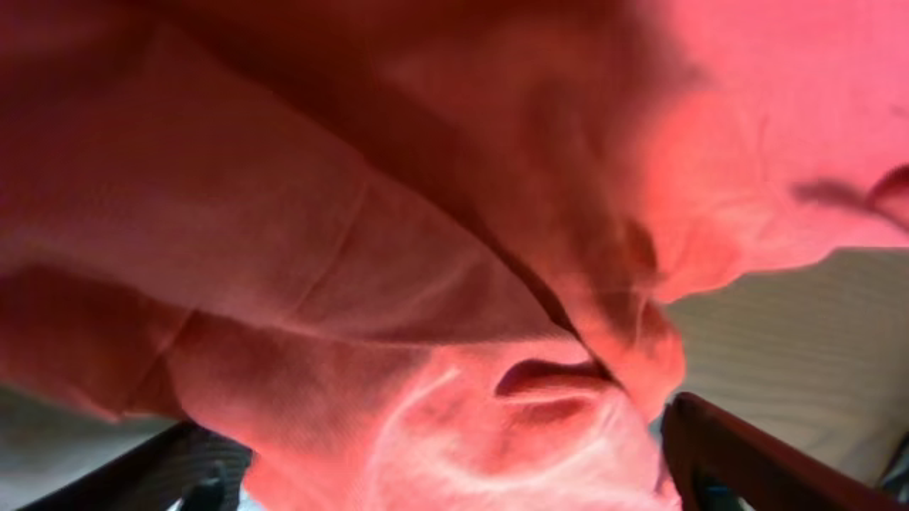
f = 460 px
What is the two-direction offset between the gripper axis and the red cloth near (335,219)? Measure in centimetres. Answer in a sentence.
Pointing the fingers straight at the red cloth calls for a shift of 2.2 cm left and 4.0 cm up.
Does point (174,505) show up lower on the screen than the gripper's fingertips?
Yes.
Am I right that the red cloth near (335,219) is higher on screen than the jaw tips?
Yes.
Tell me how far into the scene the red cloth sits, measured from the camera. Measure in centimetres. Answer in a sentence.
The red cloth lies at roughly 8.6 cm from the camera.
